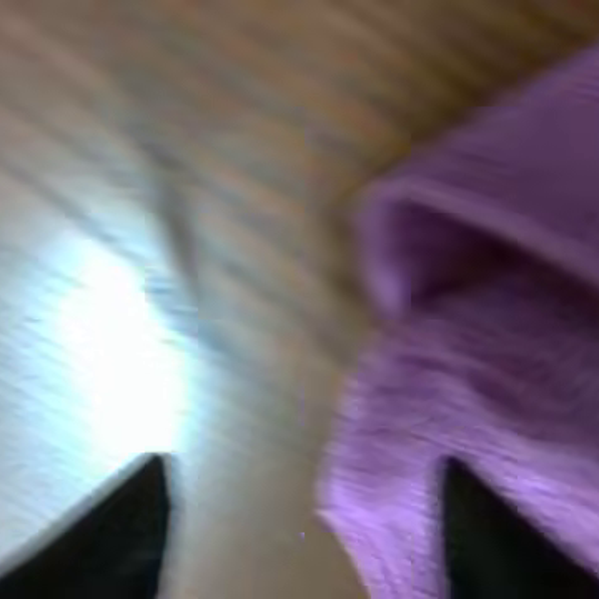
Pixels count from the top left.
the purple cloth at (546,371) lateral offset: right by 5 cm
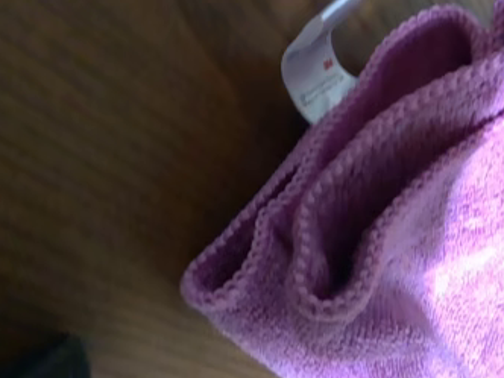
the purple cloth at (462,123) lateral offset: right by 4 cm
